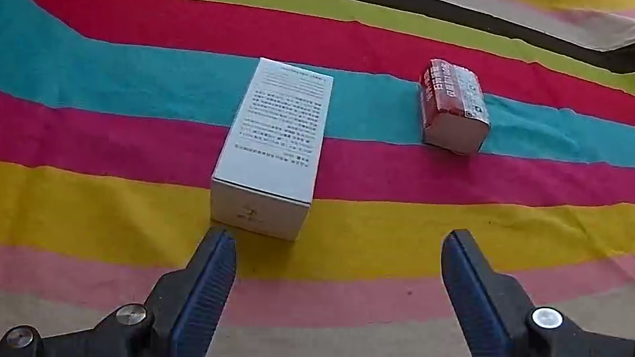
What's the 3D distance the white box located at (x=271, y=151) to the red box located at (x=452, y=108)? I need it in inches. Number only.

5

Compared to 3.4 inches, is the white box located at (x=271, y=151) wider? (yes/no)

No

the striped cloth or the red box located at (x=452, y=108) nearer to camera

striped cloth

